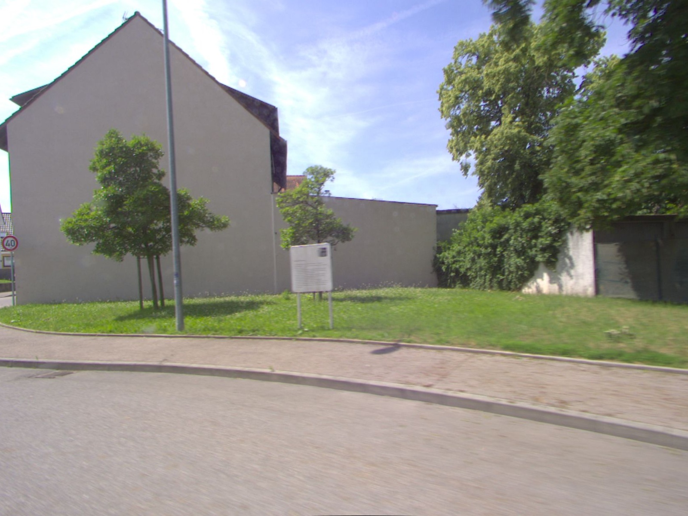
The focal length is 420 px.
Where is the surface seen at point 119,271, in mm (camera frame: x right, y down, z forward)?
(-9293, 565, 17897)

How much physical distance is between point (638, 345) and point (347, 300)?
26.8 feet

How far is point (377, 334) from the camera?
25.1 feet

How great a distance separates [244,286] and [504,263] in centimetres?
1078

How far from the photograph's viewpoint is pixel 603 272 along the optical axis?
11.6 metres

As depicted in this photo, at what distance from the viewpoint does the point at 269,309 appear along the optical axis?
1122cm

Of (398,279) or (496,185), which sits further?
(496,185)

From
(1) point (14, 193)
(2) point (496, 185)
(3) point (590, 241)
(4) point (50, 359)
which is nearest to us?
(4) point (50, 359)

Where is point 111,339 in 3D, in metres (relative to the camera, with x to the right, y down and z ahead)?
(-4.86, 1.65, 9.02)

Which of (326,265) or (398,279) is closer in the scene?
(326,265)

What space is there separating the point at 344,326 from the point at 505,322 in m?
3.08

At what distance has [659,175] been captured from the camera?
25.3ft

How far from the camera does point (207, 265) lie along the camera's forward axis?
60.2ft

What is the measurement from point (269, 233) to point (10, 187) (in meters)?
10.0

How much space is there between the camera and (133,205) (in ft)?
37.7

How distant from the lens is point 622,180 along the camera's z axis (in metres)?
8.24

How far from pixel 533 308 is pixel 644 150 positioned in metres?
3.59

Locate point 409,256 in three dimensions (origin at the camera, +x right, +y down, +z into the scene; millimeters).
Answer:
(3173, -75, 20368)

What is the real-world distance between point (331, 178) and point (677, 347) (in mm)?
10345

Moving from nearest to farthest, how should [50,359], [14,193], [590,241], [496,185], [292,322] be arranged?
[50,359] < [292,322] < [590,241] < [14,193] < [496,185]

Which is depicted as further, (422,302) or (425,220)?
(425,220)

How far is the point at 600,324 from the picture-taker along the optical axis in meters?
6.96

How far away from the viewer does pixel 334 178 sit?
13.8 m
